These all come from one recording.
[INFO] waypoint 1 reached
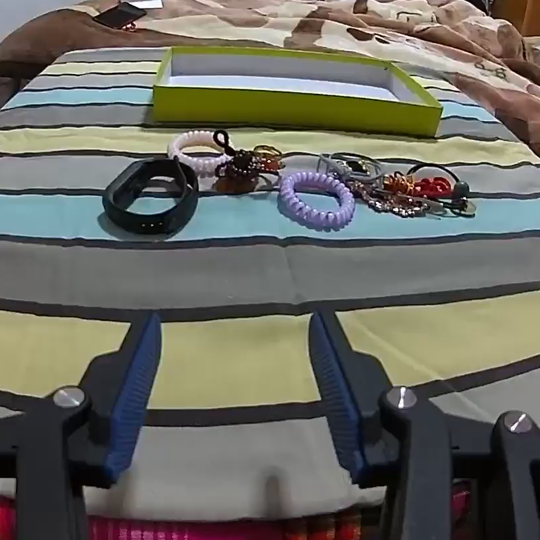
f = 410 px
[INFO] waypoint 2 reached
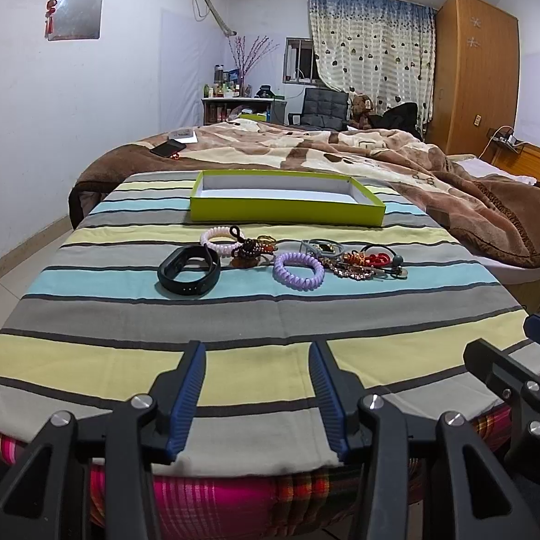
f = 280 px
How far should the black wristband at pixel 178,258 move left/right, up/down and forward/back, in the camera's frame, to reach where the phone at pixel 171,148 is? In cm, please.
left by 24.5 / up by 46.1 / forward by 69.3
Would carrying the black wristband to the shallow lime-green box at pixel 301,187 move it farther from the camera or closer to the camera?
farther
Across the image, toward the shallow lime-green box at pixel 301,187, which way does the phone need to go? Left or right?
right
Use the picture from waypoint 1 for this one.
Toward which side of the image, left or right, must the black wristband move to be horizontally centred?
right
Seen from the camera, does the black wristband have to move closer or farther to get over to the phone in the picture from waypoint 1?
farther
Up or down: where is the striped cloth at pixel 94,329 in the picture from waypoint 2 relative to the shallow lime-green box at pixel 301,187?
down
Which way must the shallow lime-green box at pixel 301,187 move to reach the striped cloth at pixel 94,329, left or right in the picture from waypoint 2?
left
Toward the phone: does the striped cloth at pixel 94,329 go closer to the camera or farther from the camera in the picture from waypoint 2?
farther
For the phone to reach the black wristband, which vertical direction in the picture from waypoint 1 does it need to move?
down
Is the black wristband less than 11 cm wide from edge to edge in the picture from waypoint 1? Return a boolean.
True
